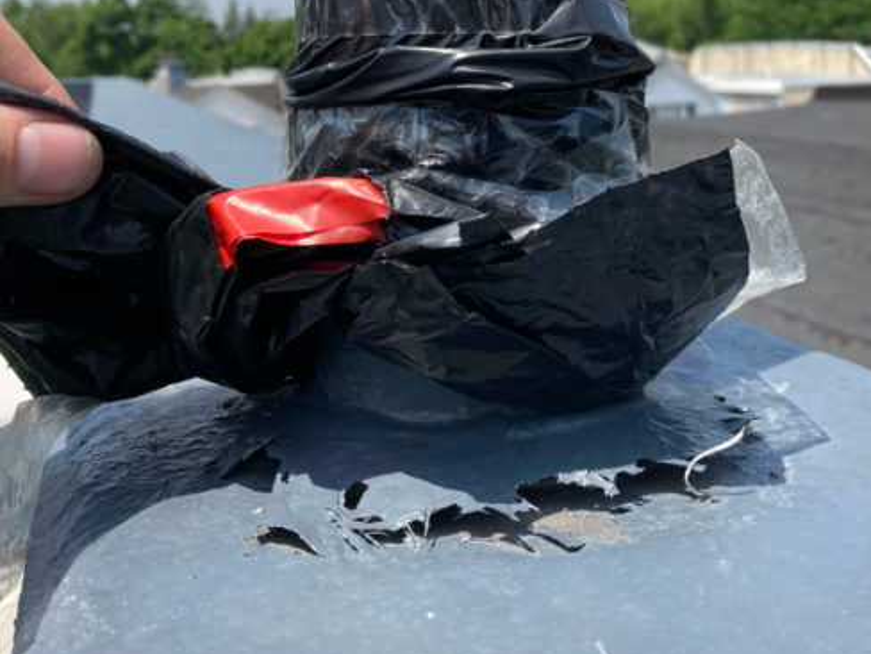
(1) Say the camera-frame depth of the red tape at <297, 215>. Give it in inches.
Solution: 15.5in
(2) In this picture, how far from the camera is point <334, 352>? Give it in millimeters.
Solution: 422mm
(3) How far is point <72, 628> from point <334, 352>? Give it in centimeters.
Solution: 11.1cm
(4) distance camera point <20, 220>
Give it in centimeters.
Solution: 39.4cm
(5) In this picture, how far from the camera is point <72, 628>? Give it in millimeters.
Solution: 366mm
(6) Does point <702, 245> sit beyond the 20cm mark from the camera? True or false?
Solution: True
